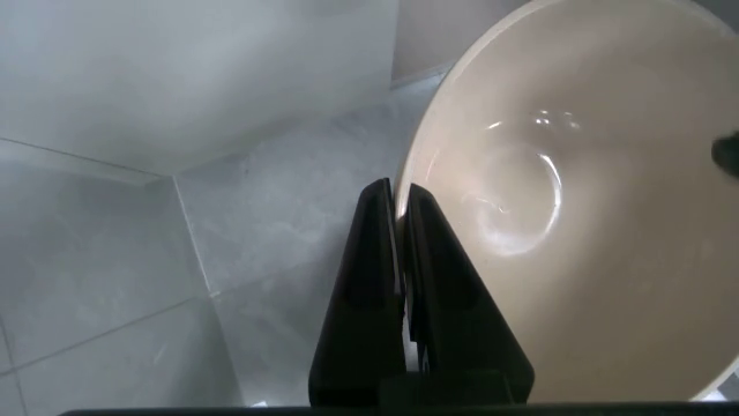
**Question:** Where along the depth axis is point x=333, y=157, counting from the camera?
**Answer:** I'd estimate 729mm.

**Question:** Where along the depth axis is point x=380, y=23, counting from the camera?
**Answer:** I'd estimate 383mm.

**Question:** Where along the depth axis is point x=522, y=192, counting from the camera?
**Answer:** I'd estimate 174mm.

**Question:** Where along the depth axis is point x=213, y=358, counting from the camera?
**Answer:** I'd estimate 660mm.

